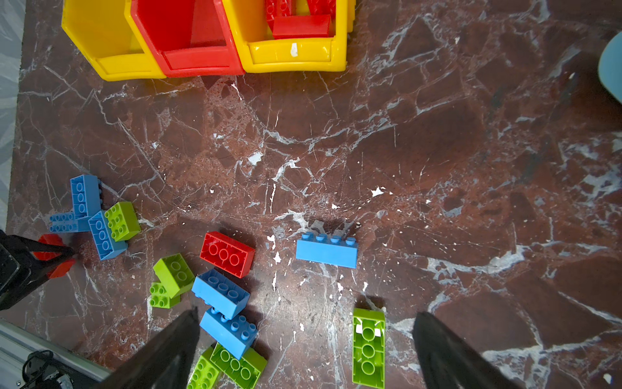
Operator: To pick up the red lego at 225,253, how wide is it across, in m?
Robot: about 0.039 metres
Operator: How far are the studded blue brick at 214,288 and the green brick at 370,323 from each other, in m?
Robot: about 0.184 metres
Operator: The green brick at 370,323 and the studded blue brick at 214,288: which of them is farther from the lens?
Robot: the studded blue brick
